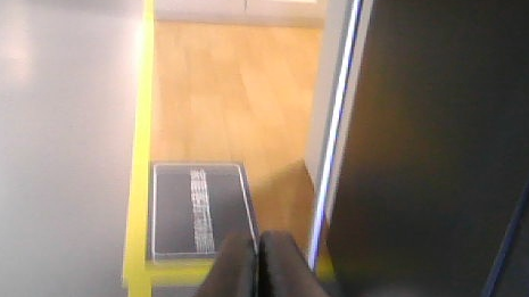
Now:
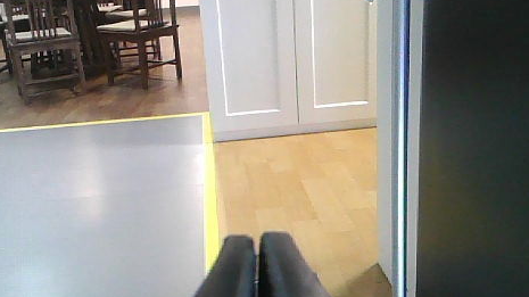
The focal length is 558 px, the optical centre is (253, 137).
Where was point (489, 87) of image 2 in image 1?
[445, 2]
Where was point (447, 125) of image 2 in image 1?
[395, 36]
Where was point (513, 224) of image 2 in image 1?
[440, 141]
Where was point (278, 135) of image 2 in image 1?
[222, 22]
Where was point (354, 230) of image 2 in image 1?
[285, 127]
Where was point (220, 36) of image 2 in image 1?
out of view
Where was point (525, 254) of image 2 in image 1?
[444, 170]
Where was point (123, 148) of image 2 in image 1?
[56, 12]
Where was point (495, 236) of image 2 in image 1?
[420, 149]
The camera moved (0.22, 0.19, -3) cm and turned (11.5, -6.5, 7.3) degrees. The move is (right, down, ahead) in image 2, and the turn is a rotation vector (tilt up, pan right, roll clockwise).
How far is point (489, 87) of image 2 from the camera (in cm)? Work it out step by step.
Same point in image 1: (445, 2)
Lens distortion: small
Corrected for the turn = (445, 2) rotated by (-11.5, 6.5, -7.3) degrees = (499, 86)
Disparity in x = 499 − 489 = 10 px
Pixels from centre = 499 − 253 = 246 px
Depth = (focal length × move right − pixels from centre × move ahead) / disparity = (558 × 0.22 − 246 × (-3)) / 10 = (122.76 − (-738)) / 10 = 860.76 / 10 = 86.1 cm
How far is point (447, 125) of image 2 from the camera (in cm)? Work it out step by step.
Same point in image 1: (395, 36)
Lens distortion: small
Corrected for the turn = (395, 36) rotated by (-11.5, 6.5, -7.3) degrees = (454, 126)
Disparity in x = 454 − 447 = 7 px, too small to triangulate
Depth by eye ≈ 101.3 cm
